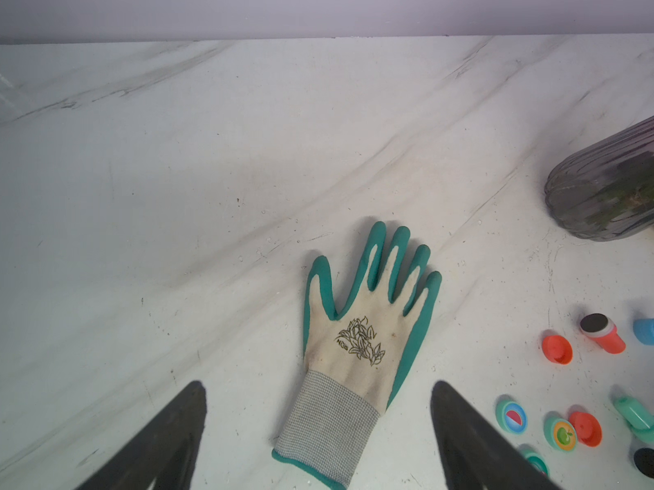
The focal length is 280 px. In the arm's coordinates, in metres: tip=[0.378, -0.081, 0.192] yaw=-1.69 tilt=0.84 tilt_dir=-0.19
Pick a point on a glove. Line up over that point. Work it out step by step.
Glove: at (362, 344)
Going straight down, the gripper lands at: (306, 372)
Gap right in the picture ≈ 0.052 m
Gap up in the picture ≈ 0.021 m
Picture right, in the arm's axes = (cos(yaw), sin(yaw)) = (cos(-1.69), sin(-1.69)) = (-0.119, -0.993)
Picture up, in the arm's axes = (-sin(yaw), cos(yaw)) = (0.993, -0.119)
Move = gap right * picture right + gap up * picture up = 0.052 * (-0.119, -0.993) + 0.021 * (0.993, -0.119) = (0.015, -0.054) m
New position = tip + move = (0.378, -0.081) + (0.015, -0.054) = (0.393, -0.135) m
Distance to move = sqrt(0.015^2 + (-0.054)^2) = 0.056 m
Lined up before the move (within 0.02 m)? 0.056 >= 0.02, so no
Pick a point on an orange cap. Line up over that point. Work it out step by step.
Orange cap: at (556, 348)
Going straight down, the gripper lands at: (306, 372)
Gap right in the picture ≈ 0.257 m
Gap up in the picture ≈ 0.020 m
Picture right, in the arm's axes = (cos(yaw), sin(yaw)) = (cos(-1.69), sin(-1.69)) = (-0.119, -0.993)
Picture up, in the arm's axes = (-sin(yaw), cos(yaw)) = (0.993, -0.119)
Move = gap right * picture right + gap up * picture up = 0.257 * (-0.119, -0.993) + 0.020 * (0.993, -0.119) = (-0.011, -0.258) m
New position = tip + move = (0.378, -0.081) + (-0.011, -0.258) = (0.367, -0.339) m
Distance to move = sqrt((-0.011)^2 + (-0.258)^2) = 0.258 m
Lined up before the move (within 0.02 m)? 0.258 >= 0.02, so no
